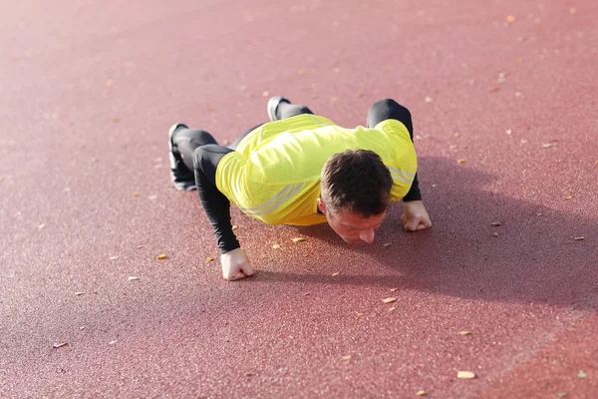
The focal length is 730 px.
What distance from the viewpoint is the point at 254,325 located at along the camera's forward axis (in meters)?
3.65

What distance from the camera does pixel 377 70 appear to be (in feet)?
24.1

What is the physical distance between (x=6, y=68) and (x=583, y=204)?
831cm

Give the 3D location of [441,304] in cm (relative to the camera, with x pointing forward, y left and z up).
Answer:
(352, -69, -51)

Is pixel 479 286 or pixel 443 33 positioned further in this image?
pixel 443 33

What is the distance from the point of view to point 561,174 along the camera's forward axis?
455 centimetres

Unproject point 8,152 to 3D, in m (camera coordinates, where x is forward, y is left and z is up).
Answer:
(6.93, 2.78, 0.45)

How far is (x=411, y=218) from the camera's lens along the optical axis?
4180mm

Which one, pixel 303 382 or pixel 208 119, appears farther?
pixel 208 119

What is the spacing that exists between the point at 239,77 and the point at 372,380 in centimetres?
535

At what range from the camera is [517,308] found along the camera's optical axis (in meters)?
3.38

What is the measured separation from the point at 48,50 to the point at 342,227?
8382 mm

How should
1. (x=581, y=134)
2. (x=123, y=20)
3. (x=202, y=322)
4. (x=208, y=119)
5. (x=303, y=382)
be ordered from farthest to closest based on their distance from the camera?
(x=123, y=20), (x=208, y=119), (x=581, y=134), (x=202, y=322), (x=303, y=382)

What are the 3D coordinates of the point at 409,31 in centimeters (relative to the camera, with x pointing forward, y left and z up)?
(828, -126, 192)

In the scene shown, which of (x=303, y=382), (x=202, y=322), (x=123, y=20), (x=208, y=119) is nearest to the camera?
(x=303, y=382)

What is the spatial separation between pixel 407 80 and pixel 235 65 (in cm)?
230

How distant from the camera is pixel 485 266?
3758mm

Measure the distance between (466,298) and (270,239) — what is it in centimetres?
137

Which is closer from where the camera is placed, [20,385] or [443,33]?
[20,385]

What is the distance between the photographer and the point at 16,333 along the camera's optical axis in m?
3.95

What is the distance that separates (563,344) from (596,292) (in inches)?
17.1

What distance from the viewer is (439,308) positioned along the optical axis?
3.49 metres

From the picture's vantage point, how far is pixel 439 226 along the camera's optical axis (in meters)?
4.23
